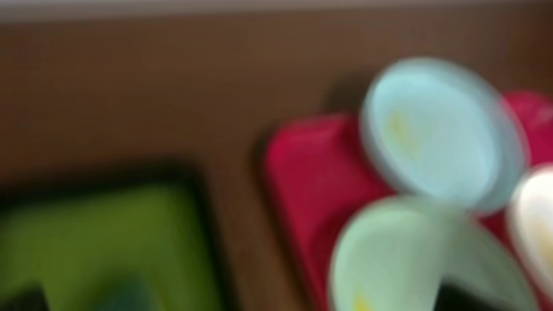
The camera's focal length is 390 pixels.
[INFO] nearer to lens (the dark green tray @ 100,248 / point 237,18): dark green tray @ 100,248
